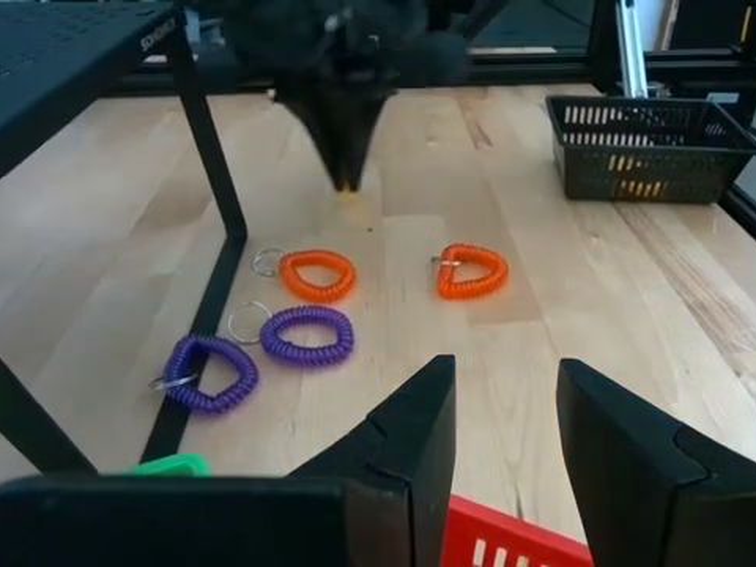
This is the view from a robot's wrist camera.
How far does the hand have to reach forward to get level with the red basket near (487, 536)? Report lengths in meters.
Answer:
Estimated 0.024 m.
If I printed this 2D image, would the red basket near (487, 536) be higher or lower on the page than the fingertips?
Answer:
In the 2D image, the red basket near (487, 536) appears lower than the fingertips.
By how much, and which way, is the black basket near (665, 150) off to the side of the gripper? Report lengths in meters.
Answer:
For the black basket near (665, 150): 0.149 m right.
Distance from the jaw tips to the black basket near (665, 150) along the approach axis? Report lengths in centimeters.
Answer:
Something like 30.3 cm.
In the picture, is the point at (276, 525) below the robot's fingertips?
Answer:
Yes.
